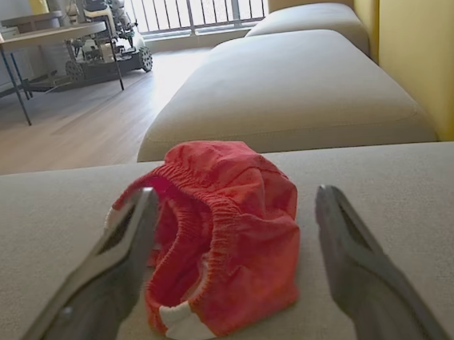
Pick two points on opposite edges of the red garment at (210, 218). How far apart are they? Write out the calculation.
True size ≈ 13.7 cm
Edge pixels: (187, 143), (244, 325)
Apparent size = √((244 - 187)² + (325 - 143)²) = 191 px
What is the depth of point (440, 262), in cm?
28.8
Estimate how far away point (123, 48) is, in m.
3.146
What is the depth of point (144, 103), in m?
2.346
